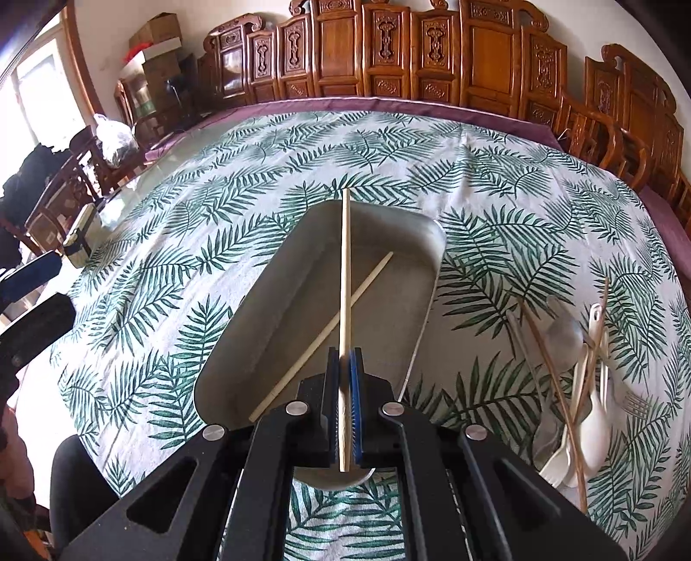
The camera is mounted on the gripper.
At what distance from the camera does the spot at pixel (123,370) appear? 21 centimeters.
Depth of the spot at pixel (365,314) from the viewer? It's 22 centimeters away.
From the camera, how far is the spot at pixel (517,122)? About 74 centimeters.
